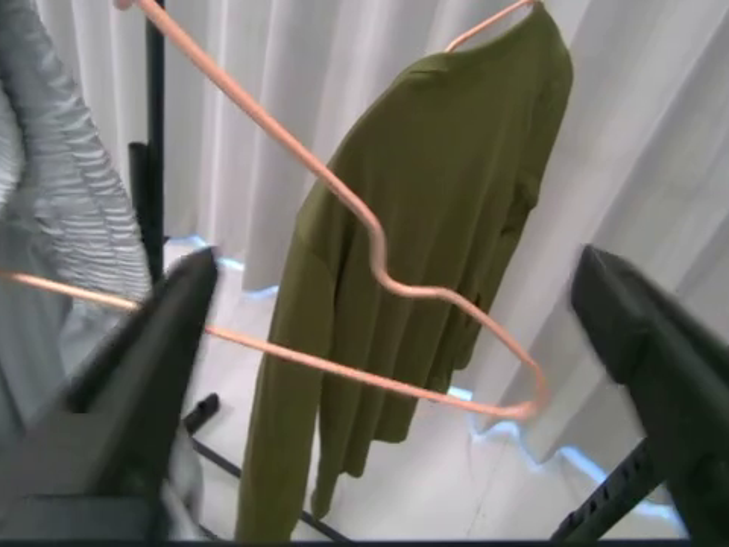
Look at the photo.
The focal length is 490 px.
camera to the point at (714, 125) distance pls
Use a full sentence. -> The distance from the camera to the point at (714, 125) comes out to 86.3 centimetres.
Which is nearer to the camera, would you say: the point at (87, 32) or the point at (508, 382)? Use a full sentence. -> When the point at (87, 32) and the point at (508, 382) are compared by distance to the camera, the closer is the point at (508, 382).
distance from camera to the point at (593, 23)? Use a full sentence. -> The point at (593, 23) is at a depth of 89.4 centimetres.
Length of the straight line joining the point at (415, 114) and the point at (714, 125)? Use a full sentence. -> The direct distance between the point at (415, 114) and the point at (714, 125) works out to 74.8 centimetres.
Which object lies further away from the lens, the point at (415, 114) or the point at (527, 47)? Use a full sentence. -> Between the point at (415, 114) and the point at (527, 47), the one lying at greater depth is the point at (527, 47).
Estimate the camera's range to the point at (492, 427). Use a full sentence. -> The depth of the point at (492, 427) is 137.7 centimetres.
